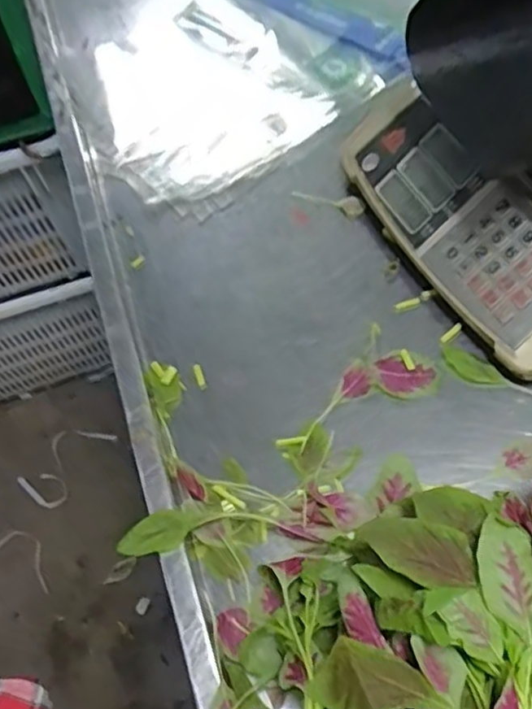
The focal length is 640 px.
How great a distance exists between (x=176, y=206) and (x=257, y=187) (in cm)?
9.0

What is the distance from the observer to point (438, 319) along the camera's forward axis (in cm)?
65.3

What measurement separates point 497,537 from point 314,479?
186 millimetres

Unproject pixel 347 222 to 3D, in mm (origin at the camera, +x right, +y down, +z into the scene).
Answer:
(95, -135, 759)

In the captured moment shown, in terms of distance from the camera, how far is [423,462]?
0.56 meters

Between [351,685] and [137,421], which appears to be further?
[137,421]

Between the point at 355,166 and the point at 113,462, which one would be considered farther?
the point at 113,462

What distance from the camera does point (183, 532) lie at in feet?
1.66

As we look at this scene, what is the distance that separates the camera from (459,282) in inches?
25.14

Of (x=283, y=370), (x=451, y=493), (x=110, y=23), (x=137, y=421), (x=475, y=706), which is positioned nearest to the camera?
(x=475, y=706)

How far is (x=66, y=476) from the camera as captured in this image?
1.45 meters

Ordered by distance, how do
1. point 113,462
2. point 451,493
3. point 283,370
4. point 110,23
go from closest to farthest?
point 451,493, point 283,370, point 110,23, point 113,462

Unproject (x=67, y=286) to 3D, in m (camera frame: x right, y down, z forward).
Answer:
(-0.373, -0.107, 1.396)

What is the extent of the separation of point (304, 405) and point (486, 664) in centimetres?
31.7

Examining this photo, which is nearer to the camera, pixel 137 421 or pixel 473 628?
pixel 473 628

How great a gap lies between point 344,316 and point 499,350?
0.530ft

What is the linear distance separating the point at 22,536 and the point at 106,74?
882mm

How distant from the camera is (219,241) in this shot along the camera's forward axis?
74.8 cm

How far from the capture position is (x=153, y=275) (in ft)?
2.40

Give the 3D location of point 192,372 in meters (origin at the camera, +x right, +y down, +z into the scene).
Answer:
(-0.067, 0.024, 0.641)

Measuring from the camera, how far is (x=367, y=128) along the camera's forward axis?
77.7cm

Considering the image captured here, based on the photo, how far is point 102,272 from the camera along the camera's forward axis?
2.271 ft

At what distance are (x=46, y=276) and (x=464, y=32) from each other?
0.92 m
